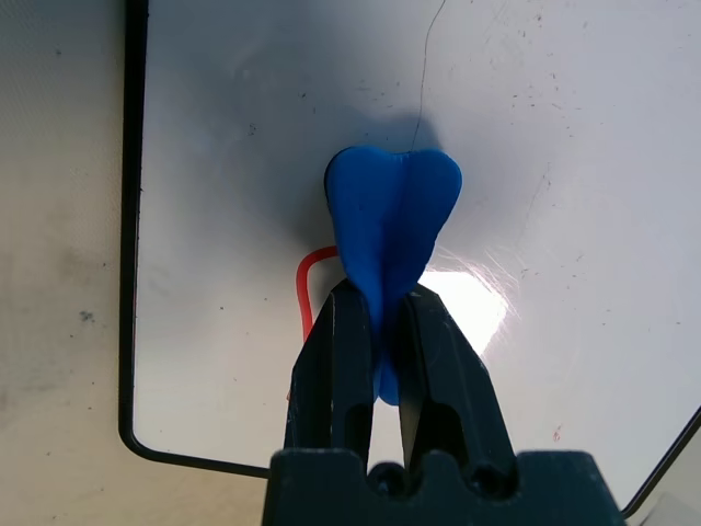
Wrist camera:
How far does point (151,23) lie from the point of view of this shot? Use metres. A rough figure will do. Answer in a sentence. Its depth is about 0.11 metres.
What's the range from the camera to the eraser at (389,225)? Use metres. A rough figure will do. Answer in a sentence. I'd estimate 0.11 metres.
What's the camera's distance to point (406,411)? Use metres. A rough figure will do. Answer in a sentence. Its depth is about 0.10 metres.
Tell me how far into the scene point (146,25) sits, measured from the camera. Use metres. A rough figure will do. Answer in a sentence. Point (146,25) sits about 0.11 metres away.
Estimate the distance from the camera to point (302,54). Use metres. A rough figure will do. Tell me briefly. Depth: 0.11 metres.
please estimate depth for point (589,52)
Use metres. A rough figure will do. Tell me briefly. Looks like 0.11 metres.
